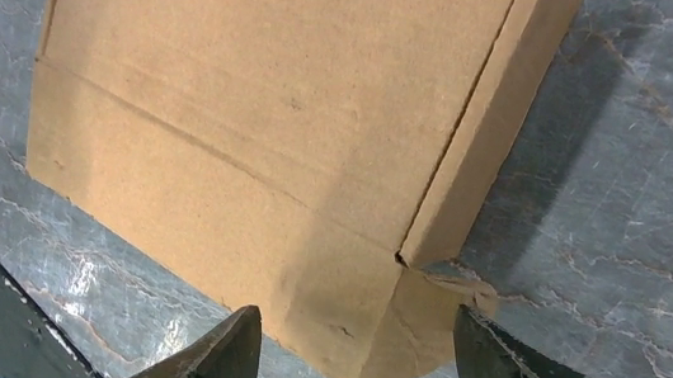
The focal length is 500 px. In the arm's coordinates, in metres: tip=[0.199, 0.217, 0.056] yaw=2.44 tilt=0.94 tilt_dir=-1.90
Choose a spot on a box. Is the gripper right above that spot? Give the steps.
Box: pixel (291, 124)
Spot straight below the gripper: (355, 318)
Error right in the picture: about -0.018 m
Error up in the picture: about 0.058 m
Picture right, in the arm's axes = (cos(yaw), sin(yaw)) = (cos(2.44), sin(2.44)) = (-0.764, 0.645)
Picture up, in the arm's axes = (-sin(yaw), cos(yaw)) = (-0.645, -0.764)
Move = error right * picture right + error up * picture up = -0.018 * (-0.764, 0.645) + 0.058 * (-0.645, -0.764) = (-0.024, -0.056) m
Target = tip + move = (0.199, 0.217) + (-0.024, -0.056) = (0.175, 0.161) m
Distance to move = sqrt((-0.024)^2 + (-0.056)^2) = 0.061 m
Lined up (within 0.02 m)? 0.061 >= 0.02, so no
